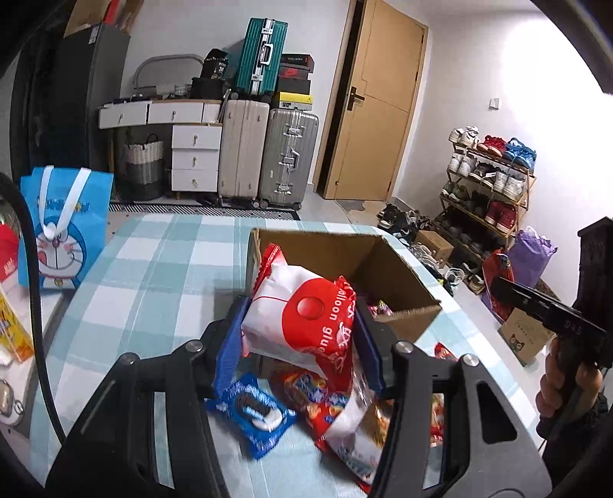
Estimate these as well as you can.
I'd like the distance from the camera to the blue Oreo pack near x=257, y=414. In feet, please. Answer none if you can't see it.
Around 0.7 ft.
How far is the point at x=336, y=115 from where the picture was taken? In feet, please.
Around 7.4 ft.
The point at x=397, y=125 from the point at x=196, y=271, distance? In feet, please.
Around 9.7 ft.
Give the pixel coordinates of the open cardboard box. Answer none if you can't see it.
x=383, y=264
